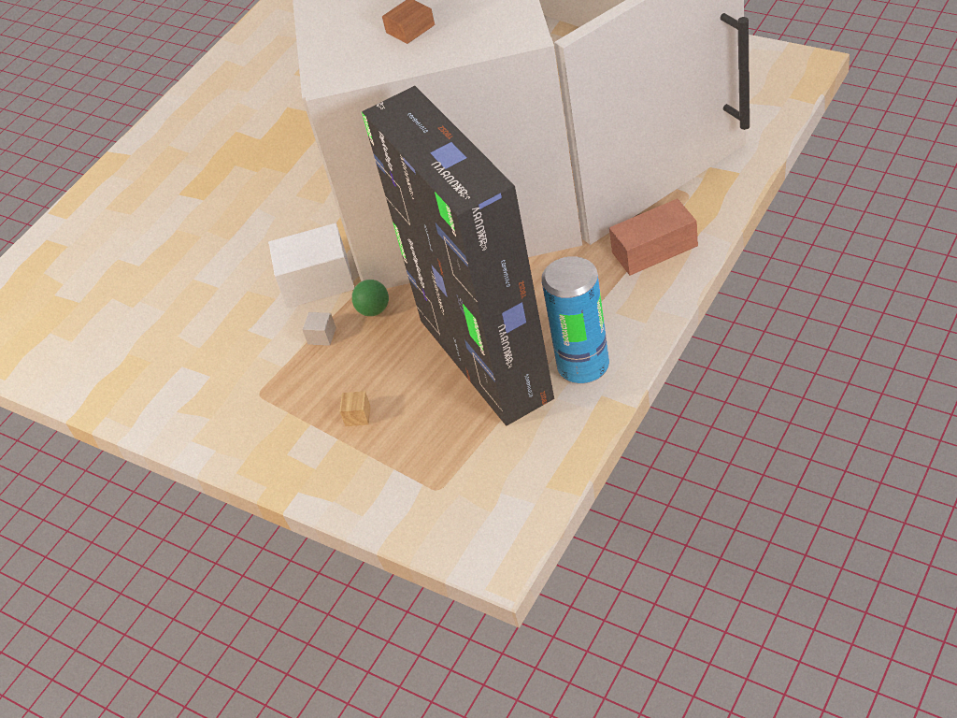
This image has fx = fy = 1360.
> Now determine: pixel [170, 634] or the block at [408, 21], which is farther from the camera?
[A] the block at [408, 21]
[B] pixel [170, 634]
B
> Say which is nearer to the lens: the cube at [355, 409] or the box at [463, 251].
[A] the box
[B] the cube
A
> please estimate depth for pixel [437, 405]
[A] 2.6 feet
[B] 4.5 feet
[C] 7.8 feet
B
> How far from the camera would you say pixel [434, 230] is?
[A] 2.7 feet
[B] 8.9 feet
[C] 4.0 feet
[D] 5.9 feet
C
> Which is closest to the camera between pixel [862, 234] and pixel [578, 320]?
[A] pixel [862, 234]
[B] pixel [578, 320]
B
> Measure the box at [463, 251] to pixel [323, 251], straight line.
[A] 0.6 feet
[B] 1.1 feet
[C] 2.0 feet
B
> Say the depth of pixel [66, 26].
[A] 20.8 feet
[B] 10.4 feet
[C] 14.7 feet
B
